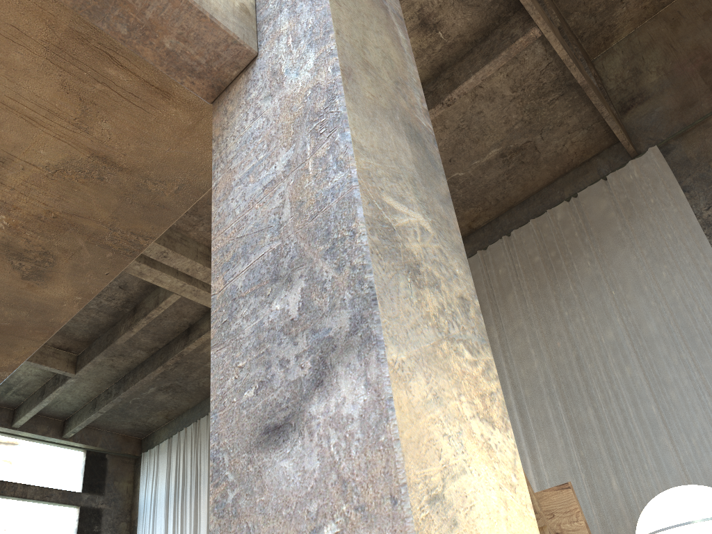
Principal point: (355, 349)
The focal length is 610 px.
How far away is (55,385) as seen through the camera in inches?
621

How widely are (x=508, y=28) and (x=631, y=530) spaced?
296 inches

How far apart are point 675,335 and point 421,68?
18.6 ft

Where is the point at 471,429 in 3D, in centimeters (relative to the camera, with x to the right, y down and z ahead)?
(32, 22, 169)

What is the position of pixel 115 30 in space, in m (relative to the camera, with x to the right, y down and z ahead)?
(-0.94, -1.25, 2.39)

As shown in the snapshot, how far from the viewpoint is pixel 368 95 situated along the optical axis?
2.19m

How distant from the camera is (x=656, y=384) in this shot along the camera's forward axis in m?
9.30

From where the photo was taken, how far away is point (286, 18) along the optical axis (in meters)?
2.49

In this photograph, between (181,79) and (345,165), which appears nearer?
(345,165)

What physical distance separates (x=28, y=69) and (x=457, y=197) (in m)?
9.83

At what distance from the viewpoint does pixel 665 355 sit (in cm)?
934

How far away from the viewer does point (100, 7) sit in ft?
7.59

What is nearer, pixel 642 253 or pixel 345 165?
pixel 345 165

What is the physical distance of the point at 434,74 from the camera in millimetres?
9630

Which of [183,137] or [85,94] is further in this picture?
[183,137]

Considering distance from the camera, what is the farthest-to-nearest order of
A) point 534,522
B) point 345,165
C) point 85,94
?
point 85,94
point 345,165
point 534,522

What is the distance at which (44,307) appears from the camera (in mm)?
4695

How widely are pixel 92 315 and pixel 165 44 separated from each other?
41.6 feet

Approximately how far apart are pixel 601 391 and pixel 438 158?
8325 mm

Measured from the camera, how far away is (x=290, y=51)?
236cm

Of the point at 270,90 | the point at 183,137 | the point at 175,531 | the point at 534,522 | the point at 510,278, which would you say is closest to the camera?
the point at 534,522

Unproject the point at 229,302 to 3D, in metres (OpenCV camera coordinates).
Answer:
(-0.43, -0.16, 2.09)

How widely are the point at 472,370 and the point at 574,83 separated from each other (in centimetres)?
989
